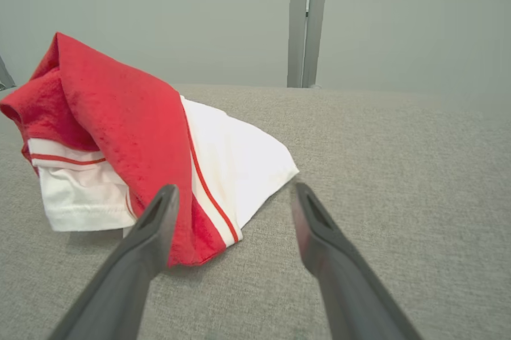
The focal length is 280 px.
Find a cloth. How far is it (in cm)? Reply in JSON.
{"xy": [121, 140], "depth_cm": 18.2}
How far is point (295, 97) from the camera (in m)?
0.385
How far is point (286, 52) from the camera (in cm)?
68.4
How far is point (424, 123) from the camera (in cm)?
29.7
